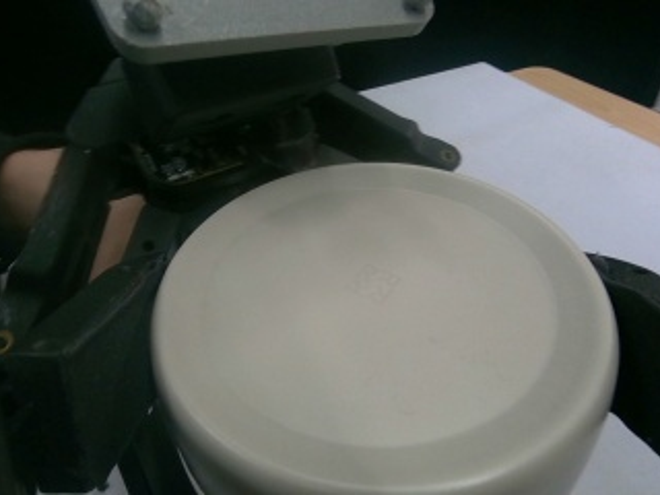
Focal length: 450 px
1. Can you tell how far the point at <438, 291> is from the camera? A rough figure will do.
0.08 meters
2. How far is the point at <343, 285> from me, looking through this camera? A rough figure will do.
0.08 meters
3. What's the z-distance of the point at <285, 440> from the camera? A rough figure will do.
0.06 meters
